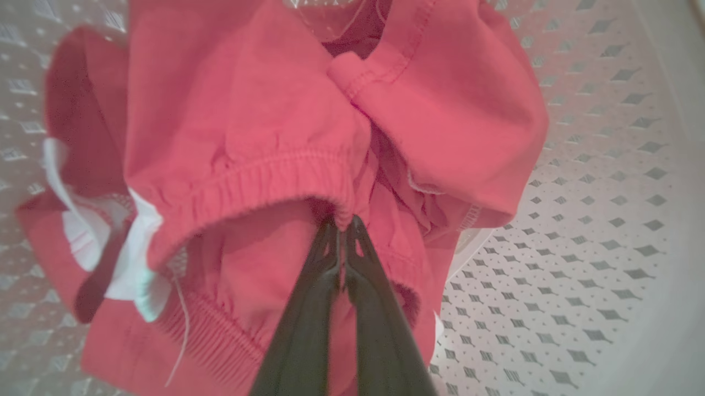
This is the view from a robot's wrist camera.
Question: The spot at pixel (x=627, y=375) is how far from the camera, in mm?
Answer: 99 mm

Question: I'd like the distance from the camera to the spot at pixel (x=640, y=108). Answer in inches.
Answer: 4.6 in

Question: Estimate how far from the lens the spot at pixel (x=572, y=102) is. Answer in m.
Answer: 0.139 m

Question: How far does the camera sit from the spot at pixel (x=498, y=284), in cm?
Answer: 17.6 cm

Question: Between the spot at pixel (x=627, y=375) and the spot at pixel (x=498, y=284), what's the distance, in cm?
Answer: 7.9 cm

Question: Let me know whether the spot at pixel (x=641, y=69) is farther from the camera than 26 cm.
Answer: no

